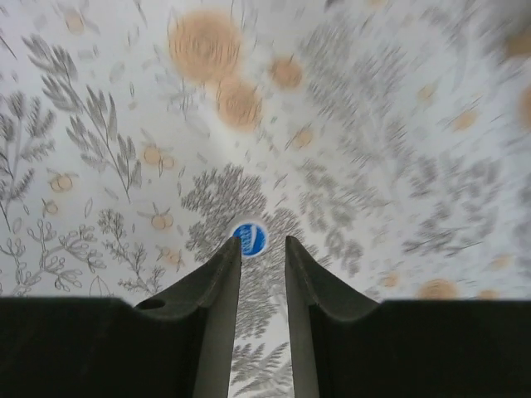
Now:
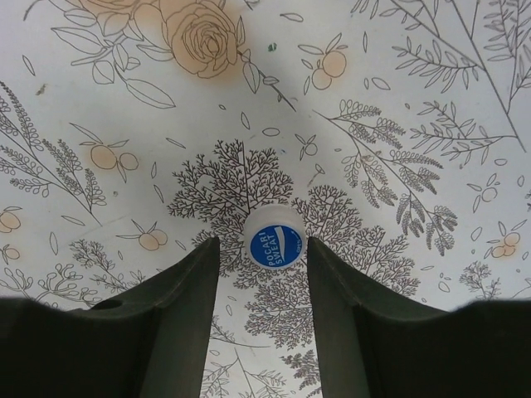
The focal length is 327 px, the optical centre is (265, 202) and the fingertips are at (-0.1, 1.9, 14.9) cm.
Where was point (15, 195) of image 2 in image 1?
[79, 165]
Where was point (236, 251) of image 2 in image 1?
[217, 243]
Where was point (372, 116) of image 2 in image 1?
[321, 171]
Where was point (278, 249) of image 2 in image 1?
[250, 241]
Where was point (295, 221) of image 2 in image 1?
[263, 227]
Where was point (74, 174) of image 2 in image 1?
[127, 161]
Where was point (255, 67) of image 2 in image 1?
[262, 127]
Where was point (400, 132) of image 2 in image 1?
[335, 185]
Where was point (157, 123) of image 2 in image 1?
[195, 143]
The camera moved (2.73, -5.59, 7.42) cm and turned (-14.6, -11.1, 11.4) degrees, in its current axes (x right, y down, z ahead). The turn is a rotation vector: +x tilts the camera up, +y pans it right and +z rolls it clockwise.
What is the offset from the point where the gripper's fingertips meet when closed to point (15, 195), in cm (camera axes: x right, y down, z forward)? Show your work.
In image 1: (79, 165)
Lens distortion: small
Without the rotation = (79, 165) rotated by (14.6, 11.1, -11.4) degrees = (137, 115)
Disparity in x = 137 - 15 = 122 px
Pixels from centre = 137 - 265 = -128 px
Depth = (focal length * move right - pixels from centre * move ahead) / disparity = (327 * 2.73 - (-128) * 7.42) / 122 = (892.71 - (-949.76)) / 122 = 1842.47 / 122 = 15.1 cm
Right of the camera ≈ -11.7 cm
Down from the camera ≈ -0.3 cm
Offset = (right, down, depth) - fingertips = (-11.7, -0.3, 15.1) - (-0.1, 1.9, 14.9) = (-11.6, -2.2, 0.2) cm
Is that point where the fingertips would close? no
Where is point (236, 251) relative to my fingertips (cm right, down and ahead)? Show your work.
In image 1: (217, 243)
Lens distortion: small
Without the rotation = (217, 243) rotated by (14.6, 11.1, -11.4) degrees = (281, 162)
Disparity in y = 162 - 251 = -89 px
Pixels from centre = 162 - 202 = -40 px
Depth = (focal length * move down - pixels from centre * move ahead) / disparity = (327 * (-5.59) - (-40) * 7.42) / (-89) = (-1827.93 - (-296.8)) / (-89) = -1531.13 / (-89) = 17.2 cm
Right of the camera = (x - centre x) * depth / focal length = (236 - 265) * 17.2 / 327 = -1.5 cm
Down from the camera = (y - centre y) * depth / focal length = (251 - 202) * 17.2 / 327 = 2.6 cm
Offset = (right, down, depth) - fingertips = (-1.5, 2.6, 17.2) - (-0.1, 1.9, 14.9) = (-1.4, 0.7, 2.3) cm
Is that point where the fingertips would close? no
